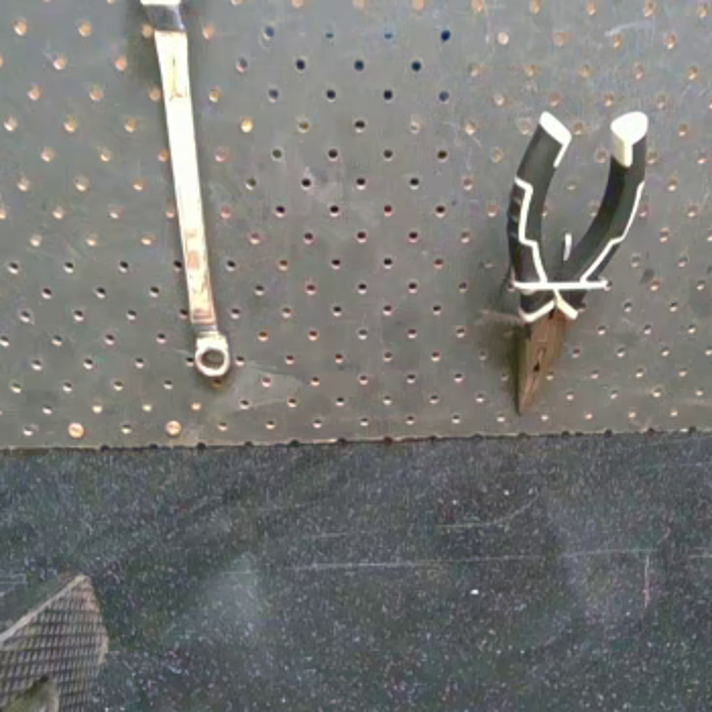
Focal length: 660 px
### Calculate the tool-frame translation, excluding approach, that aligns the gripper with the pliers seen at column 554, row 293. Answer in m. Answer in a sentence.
Aligning the claw with the pliers seen at column 554, row 293 in the gripper's frame takes 0.056 meters to the right and 0.033 meters down.

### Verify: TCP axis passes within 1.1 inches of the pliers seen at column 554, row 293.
no

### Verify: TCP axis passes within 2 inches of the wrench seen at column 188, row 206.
no

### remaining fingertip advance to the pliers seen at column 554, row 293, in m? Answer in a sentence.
The forward offset of the pliers seen at column 554, row 293 from the gripper's fingertips along the gripper's axis is 0.226 meters.

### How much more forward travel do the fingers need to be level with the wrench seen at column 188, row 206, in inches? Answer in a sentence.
The approach depth from the fingertips to the wrench seen at column 188, row 206 is about 9.2 inches.

